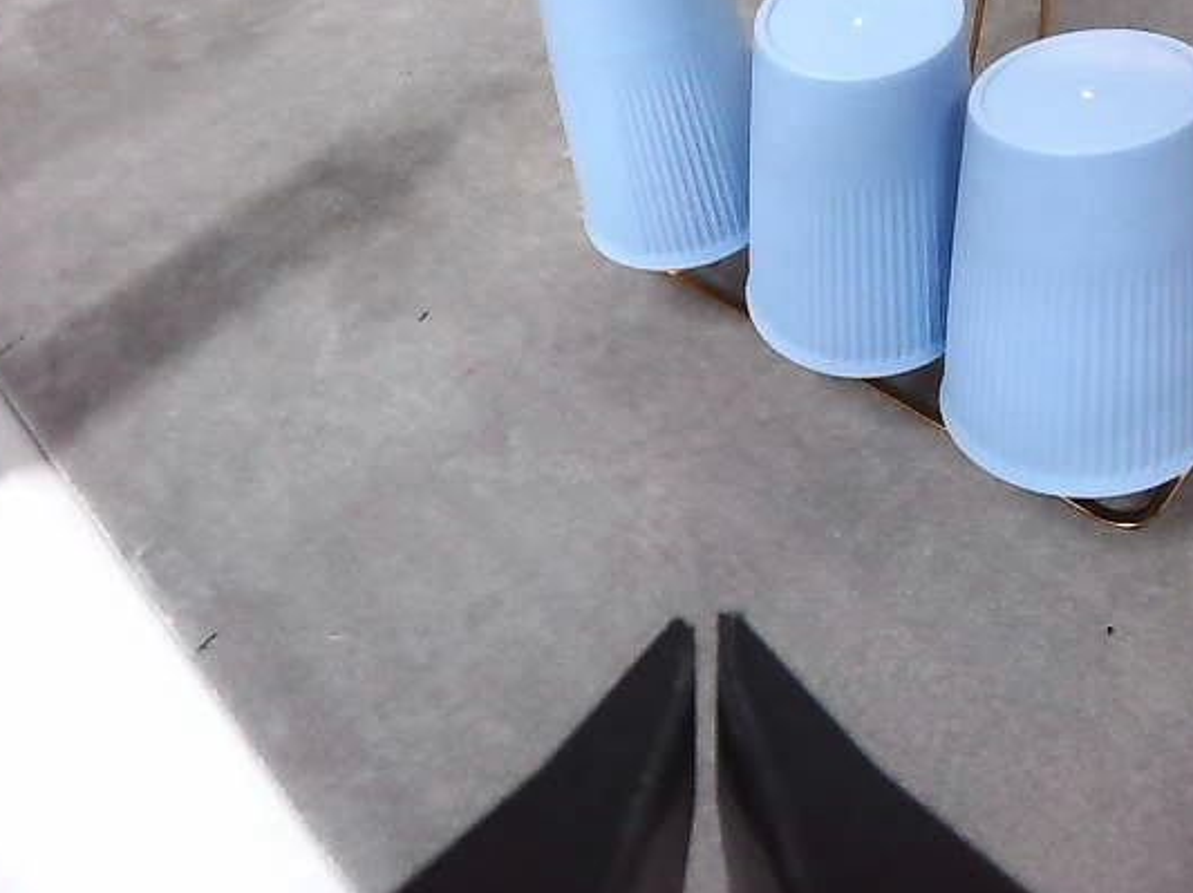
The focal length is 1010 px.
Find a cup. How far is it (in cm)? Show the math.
Pixel: (1082, 388)
Edges: (1083, 32), (1083, 495)
Span in the image = 495 - 32 = 463 px
True span ~ 12.5 cm
Distance = focal length * true span / span in the image = 1010 * 12.5 / 463 = 27.3 cm
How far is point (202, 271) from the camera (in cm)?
49.2
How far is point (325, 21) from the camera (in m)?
0.597
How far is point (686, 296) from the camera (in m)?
0.425
